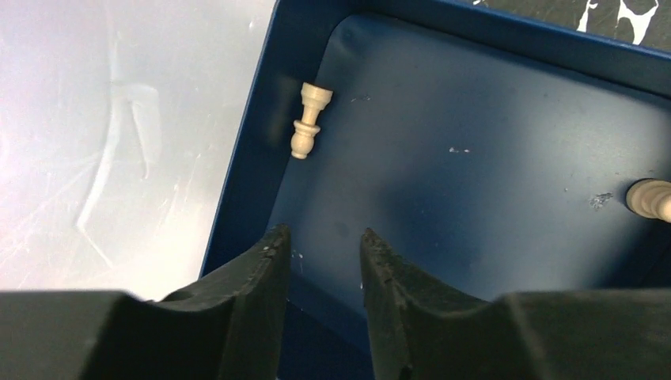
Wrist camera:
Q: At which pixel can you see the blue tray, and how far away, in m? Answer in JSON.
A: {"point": [490, 158], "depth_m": 0.165}
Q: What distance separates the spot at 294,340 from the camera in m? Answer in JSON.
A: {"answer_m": 0.204}
